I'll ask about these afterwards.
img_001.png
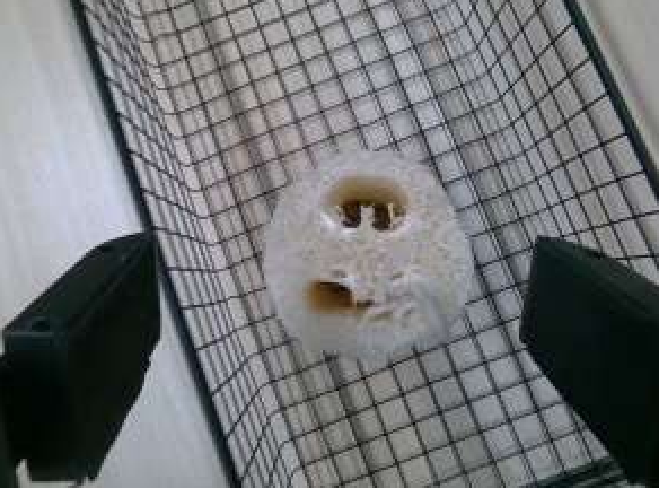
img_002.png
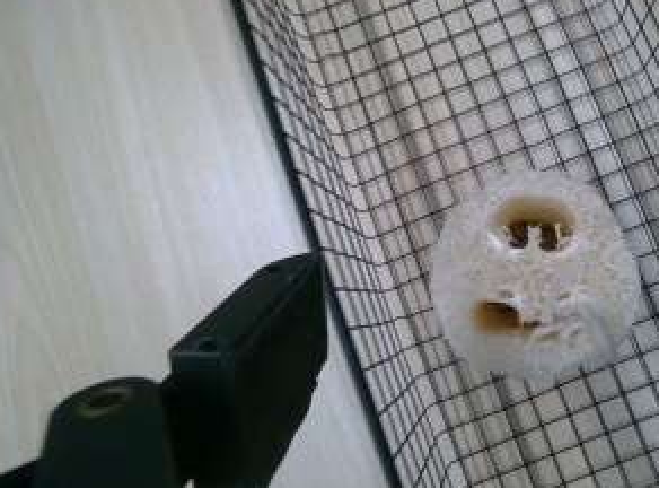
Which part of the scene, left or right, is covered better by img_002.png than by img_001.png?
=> Left
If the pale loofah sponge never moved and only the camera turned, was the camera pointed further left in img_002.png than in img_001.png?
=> Yes
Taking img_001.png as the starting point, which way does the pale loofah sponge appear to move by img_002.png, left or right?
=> Right
